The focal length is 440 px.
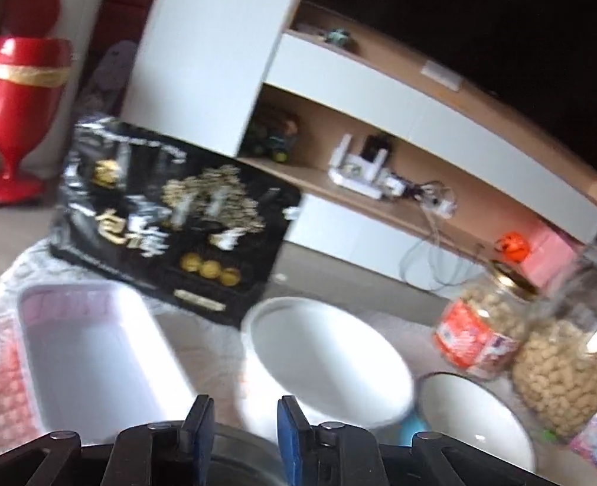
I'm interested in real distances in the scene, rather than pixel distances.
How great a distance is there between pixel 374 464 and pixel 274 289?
0.483m

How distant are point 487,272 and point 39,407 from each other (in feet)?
1.819

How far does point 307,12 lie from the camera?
1.551 metres

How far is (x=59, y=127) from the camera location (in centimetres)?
143.9

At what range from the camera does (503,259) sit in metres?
2.080

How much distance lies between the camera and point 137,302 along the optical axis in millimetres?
372

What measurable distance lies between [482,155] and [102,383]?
1.724 m

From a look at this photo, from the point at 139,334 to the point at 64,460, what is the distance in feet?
1.014

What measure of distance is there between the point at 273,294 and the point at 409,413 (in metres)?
0.253

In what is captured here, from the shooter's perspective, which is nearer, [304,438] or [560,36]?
[304,438]

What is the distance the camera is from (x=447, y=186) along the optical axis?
208.8cm

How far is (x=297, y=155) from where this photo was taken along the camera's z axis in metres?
1.940

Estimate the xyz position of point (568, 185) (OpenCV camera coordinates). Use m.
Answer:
(1.259, -0.302, 1.771)

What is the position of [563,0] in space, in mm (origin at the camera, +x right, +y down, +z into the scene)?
(1205, -1112, 1490)

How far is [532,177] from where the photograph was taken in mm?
1745

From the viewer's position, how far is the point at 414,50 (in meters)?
1.623

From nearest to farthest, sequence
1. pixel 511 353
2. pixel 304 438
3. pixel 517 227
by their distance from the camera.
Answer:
pixel 304 438, pixel 511 353, pixel 517 227

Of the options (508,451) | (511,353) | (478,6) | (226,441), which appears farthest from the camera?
(478,6)

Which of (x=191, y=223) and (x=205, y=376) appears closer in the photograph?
(x=205, y=376)

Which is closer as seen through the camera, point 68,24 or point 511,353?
point 511,353

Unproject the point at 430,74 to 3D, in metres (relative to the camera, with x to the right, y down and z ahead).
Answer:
(0.565, -0.714, 1.718)

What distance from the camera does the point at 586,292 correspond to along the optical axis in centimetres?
54.1

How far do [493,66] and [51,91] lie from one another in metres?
1.662
